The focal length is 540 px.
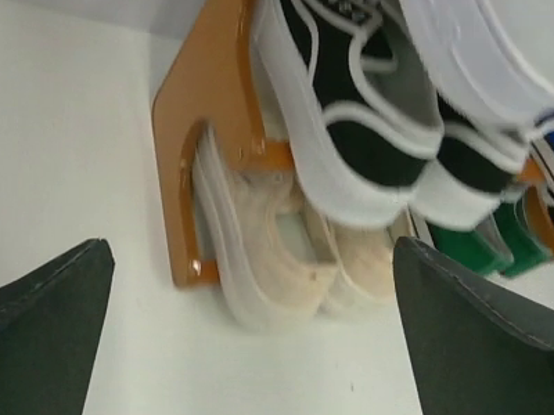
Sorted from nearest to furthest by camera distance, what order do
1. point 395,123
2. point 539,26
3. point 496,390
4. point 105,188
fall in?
point 496,390 < point 539,26 < point 395,123 < point 105,188

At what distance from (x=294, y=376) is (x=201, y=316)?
9.9 centimetres

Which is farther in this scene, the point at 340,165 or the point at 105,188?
the point at 105,188

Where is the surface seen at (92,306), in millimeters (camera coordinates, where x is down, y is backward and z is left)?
(24, -130, 45)

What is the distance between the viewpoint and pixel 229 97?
370 millimetres

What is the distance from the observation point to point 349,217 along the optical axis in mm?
345

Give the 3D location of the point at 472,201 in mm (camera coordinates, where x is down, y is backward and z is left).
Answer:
(-5, -370, -131)

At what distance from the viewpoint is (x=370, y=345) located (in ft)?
1.75

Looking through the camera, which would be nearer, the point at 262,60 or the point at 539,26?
the point at 539,26

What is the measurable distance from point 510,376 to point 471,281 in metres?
0.03

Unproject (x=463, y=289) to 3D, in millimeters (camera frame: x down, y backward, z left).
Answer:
(15, -104, -35)

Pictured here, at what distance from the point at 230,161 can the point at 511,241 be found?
349 millimetres

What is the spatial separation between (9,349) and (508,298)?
0.286 feet

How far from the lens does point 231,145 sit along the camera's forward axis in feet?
1.21

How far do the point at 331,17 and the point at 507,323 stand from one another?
29.0 cm

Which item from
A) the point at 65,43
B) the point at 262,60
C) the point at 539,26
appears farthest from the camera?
the point at 65,43

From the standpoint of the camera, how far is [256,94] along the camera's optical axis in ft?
1.26

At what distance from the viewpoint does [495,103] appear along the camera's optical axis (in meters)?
0.25

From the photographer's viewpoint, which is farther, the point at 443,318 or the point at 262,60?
the point at 262,60

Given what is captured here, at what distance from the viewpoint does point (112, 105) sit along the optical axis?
1.657 ft

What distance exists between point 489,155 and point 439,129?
0.06m

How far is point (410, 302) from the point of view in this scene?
5.24 inches

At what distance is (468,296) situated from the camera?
0.332 ft
